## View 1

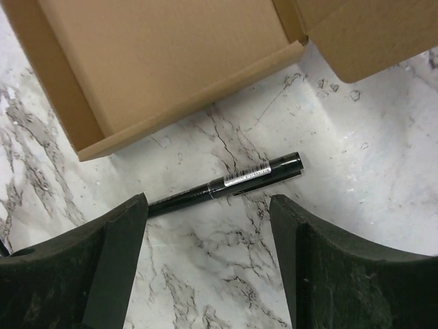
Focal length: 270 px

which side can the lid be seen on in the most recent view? right
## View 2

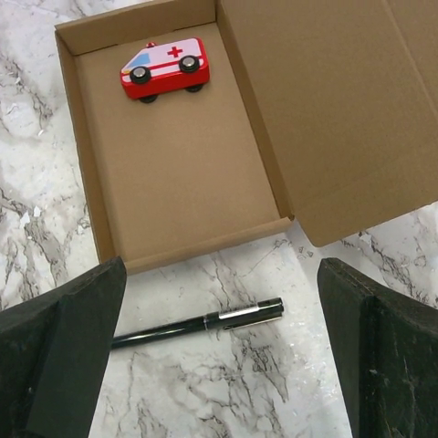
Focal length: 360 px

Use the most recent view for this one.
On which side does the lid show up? right
